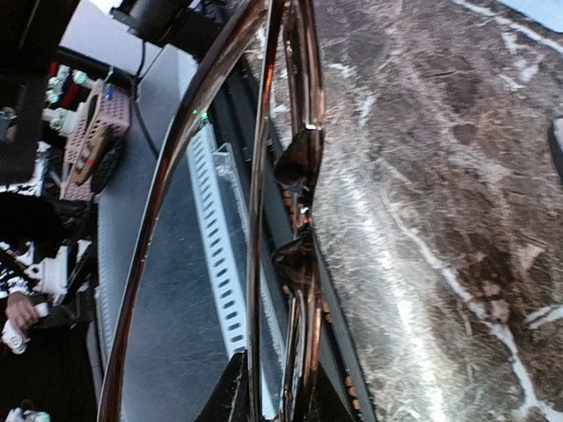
In three-dimensional space, how far apart are point (x=201, y=328) and point (x=450, y=67), in metres? Use a full sentence.
The vector from point (x=201, y=328) to point (x=450, y=67) has a length of 0.32 meters.

does point (x=201, y=328) exceed 0.2 meters in distance from the camera
True or false?
True

Distance of point (x=276, y=309) from the lens, in metres? Use a full sentence.
The estimated depth of point (x=276, y=309) from the camera is 0.24 meters.

Say how far point (x=484, y=306) is from point (x=276, y=309). Measure in metres. Use a full sentence.
The straight-line distance between point (x=484, y=306) and point (x=276, y=309) is 0.16 meters.

Give me the range from the camera to point (x=484, y=306). Measure in metres. Use a full sentence.
From where the picture was taken, point (x=484, y=306) is about 0.14 meters away.

Give the 3D distance separating point (x=25, y=95) and point (x=76, y=392). Measure in metres. Use a full sentence.
The 3D distance between point (x=25, y=95) and point (x=76, y=392) comes to 0.88 meters.

